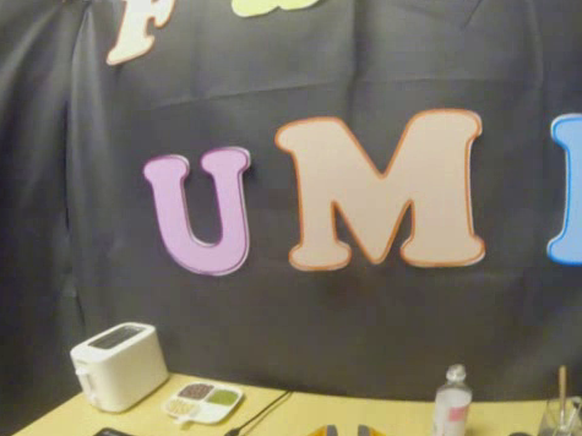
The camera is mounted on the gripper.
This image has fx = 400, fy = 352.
Q1. Out of the spot at (x=206, y=374) and the spot at (x=512, y=41), which one is the farther away?
A1. the spot at (x=206, y=374)

Q2. Out of the spot at (x=515, y=142) and the spot at (x=65, y=212), which one is the farther away?
A2. the spot at (x=65, y=212)

Q3. Out of the spot at (x=493, y=391) and the spot at (x=183, y=71), which one is the farther away?
A3. the spot at (x=183, y=71)

Q4. the depth at the spot at (x=324, y=248) (cm)? No need to be exact. Say it as you would aloud.
A4. seventy-five centimetres

Q5. I need the actual distance from the spot at (x=512, y=41) to the spot at (x=324, y=248), not the on-screen one. (Unit: cm) No need to be exact. Say it as you would aloud.
A5. fifty-nine centimetres

Q6. What distance is there between the spot at (x=65, y=212) and the spot at (x=183, y=71) (cm)? No need to be exact. Say it as you would aloud.
A6. fifty-six centimetres

